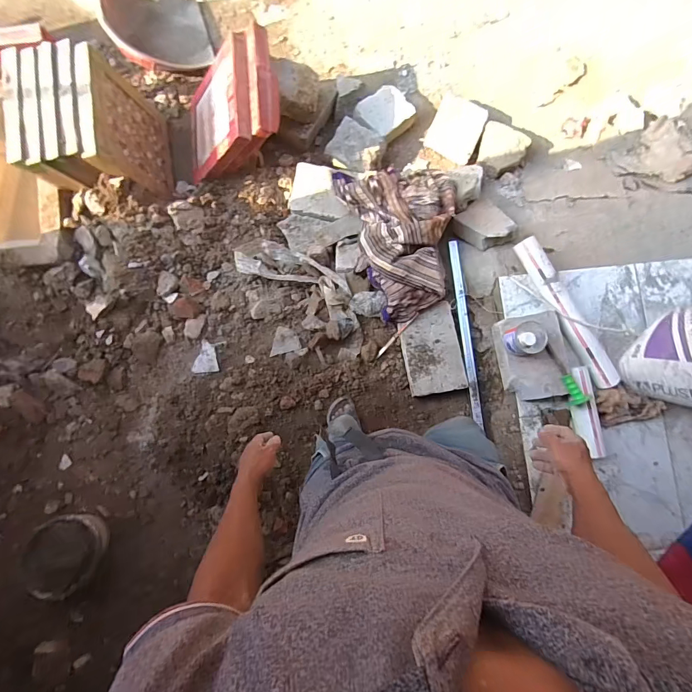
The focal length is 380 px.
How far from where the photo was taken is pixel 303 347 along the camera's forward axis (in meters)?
1.38

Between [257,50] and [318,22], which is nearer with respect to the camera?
[257,50]

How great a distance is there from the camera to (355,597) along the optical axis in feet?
0.71

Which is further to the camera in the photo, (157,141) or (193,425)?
(157,141)

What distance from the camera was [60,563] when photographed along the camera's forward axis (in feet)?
3.56

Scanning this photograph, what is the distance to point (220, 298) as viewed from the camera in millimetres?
1390

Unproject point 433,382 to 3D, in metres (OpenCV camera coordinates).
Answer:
(0.302, 0.126, 1.299)

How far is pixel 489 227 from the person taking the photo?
1.31 m

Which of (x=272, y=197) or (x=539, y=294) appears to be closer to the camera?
(x=539, y=294)

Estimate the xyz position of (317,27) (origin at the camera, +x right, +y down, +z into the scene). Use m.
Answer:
(-0.128, -1.422, 1.677)

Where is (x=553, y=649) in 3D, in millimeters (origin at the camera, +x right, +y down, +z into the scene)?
(98, 144, 178)

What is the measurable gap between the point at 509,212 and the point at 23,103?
1.69m

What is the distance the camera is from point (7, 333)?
1.33m

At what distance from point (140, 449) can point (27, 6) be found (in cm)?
204.7

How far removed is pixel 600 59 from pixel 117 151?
197.9 centimetres

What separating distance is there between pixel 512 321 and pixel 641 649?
3.649 feet

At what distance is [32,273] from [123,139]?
0.56 metres

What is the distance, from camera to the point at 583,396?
3.861 feet

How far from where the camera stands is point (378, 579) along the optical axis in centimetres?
23.2

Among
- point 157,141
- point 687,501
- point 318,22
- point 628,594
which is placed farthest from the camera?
point 318,22

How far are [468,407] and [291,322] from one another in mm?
716

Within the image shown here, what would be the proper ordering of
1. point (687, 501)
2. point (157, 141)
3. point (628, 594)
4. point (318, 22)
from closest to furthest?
point (628, 594) → point (687, 501) → point (157, 141) → point (318, 22)

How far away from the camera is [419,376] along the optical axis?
51.53 inches
